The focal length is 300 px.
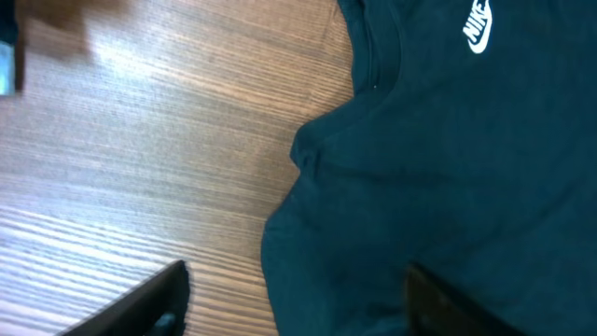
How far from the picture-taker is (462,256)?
28.0 cm

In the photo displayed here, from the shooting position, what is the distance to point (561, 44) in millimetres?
252

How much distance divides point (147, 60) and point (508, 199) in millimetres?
324

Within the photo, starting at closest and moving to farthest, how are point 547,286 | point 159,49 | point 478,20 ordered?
point 159,49, point 478,20, point 547,286

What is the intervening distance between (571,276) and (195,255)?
0.365 m

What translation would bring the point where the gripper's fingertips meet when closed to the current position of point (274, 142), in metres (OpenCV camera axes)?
(-0.018, -0.054, 0.144)

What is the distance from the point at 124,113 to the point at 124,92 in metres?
0.015

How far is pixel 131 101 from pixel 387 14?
0.202 meters

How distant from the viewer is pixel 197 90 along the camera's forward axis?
225 mm

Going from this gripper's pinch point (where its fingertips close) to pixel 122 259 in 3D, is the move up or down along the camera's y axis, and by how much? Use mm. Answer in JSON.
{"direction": "down", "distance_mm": 39}

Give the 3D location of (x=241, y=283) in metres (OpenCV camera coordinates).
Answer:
(-0.049, 0.098, 0.258)

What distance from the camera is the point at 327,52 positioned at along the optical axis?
0.760 feet

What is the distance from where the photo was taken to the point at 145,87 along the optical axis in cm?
22.0

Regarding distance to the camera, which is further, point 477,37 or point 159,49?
point 477,37

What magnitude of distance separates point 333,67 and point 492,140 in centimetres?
15.3

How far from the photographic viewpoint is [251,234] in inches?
9.91

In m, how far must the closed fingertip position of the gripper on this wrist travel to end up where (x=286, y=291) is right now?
0.184

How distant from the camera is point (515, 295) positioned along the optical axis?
29.8 centimetres

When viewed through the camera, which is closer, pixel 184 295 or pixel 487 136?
pixel 184 295

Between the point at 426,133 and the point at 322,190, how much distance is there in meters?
0.098

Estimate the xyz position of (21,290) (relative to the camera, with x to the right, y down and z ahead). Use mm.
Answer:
(-217, 96, 235)

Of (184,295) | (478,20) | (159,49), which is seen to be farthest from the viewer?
(478,20)

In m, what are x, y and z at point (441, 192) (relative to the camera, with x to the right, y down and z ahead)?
(0.125, 0.021, 0.263)

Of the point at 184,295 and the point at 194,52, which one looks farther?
the point at 194,52

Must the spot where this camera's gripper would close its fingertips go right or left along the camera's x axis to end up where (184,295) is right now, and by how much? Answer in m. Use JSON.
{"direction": "left", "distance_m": 0.034}

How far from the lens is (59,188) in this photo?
0.737 ft

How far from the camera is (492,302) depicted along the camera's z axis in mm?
296
